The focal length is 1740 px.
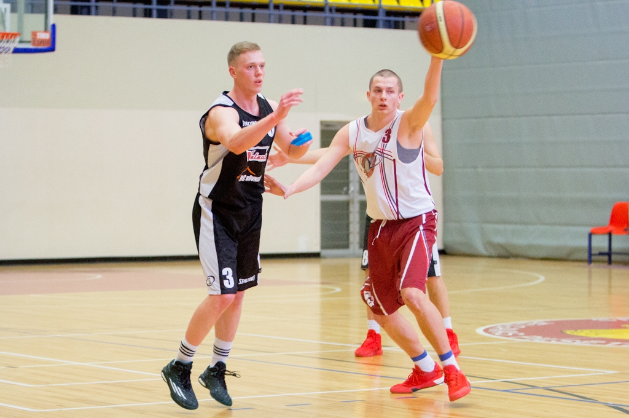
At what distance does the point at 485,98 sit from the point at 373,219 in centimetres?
2393

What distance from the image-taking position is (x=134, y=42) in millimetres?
30719

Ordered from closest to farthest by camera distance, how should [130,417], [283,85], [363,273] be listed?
[130,417] < [363,273] < [283,85]

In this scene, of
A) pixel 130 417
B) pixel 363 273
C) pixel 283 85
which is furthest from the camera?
pixel 283 85

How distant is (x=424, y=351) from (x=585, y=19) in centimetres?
2206

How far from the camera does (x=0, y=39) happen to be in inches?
910

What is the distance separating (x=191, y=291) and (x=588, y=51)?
38.5 ft

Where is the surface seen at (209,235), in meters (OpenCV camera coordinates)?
(-0.53, 0.13, 8.77)

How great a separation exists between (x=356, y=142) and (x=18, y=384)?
2.40 metres

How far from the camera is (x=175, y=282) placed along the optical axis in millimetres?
24250

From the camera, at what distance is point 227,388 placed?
9984 millimetres

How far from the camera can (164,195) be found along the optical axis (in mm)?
31359

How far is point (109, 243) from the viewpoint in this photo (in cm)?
3087

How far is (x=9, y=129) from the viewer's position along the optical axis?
2942cm

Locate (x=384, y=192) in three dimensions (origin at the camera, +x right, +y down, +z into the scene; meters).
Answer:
(0.38, -0.09, 9.53)

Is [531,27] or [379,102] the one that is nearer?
[379,102]

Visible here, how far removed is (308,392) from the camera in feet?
31.8

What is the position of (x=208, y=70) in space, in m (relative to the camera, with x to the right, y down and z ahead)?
(-1.91, -2.49, 31.52)

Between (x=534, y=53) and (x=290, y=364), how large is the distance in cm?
2142

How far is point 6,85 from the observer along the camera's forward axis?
29328 millimetres

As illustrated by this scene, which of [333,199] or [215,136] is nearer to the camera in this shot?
[215,136]

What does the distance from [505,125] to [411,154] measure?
2383 centimetres

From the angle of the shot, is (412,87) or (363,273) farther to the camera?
(412,87)
